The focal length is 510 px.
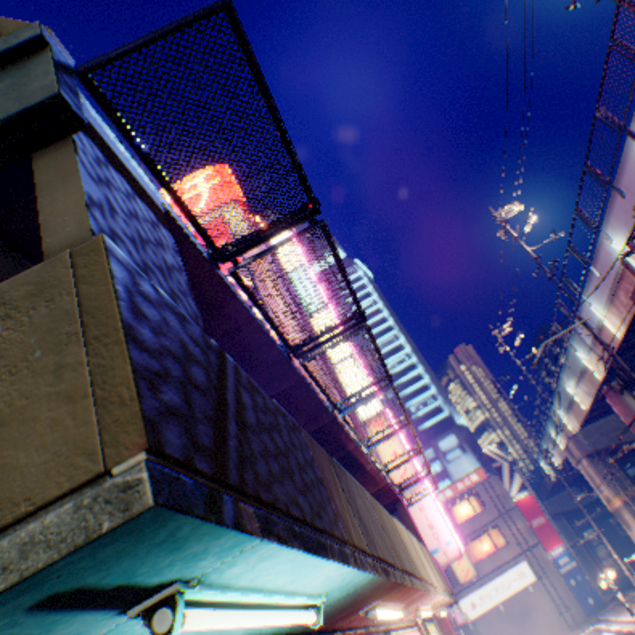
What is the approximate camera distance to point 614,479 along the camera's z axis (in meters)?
31.6

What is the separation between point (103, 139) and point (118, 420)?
261 cm

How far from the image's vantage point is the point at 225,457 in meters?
2.41

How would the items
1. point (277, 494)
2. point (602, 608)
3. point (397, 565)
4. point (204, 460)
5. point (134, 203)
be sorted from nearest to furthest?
point (204, 460) < point (277, 494) < point (134, 203) < point (397, 565) < point (602, 608)

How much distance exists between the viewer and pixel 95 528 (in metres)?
1.69

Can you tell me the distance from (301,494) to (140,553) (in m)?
1.63

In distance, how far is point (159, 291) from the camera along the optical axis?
2.70 m

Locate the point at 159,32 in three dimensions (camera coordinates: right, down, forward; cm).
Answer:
(-106, -194, 340)

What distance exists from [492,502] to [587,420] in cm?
1380

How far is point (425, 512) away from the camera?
75.7ft

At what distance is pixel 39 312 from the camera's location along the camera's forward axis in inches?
86.1

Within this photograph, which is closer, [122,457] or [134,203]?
[122,457]

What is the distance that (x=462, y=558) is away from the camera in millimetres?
33728

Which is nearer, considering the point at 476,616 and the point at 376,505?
the point at 376,505

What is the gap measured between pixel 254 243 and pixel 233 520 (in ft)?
11.7

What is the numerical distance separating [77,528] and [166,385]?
1.95ft

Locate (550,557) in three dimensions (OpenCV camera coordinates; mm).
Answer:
(18576, 18632, 41399)

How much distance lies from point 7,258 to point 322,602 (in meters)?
3.68

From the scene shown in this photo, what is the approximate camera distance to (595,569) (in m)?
51.8

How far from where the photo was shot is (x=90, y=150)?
325 centimetres

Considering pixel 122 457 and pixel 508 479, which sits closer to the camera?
pixel 122 457

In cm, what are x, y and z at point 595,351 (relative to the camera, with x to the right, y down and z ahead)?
(1386, 159, 2473)

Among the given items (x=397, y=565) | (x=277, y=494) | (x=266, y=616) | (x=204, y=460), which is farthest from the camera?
(x=397, y=565)
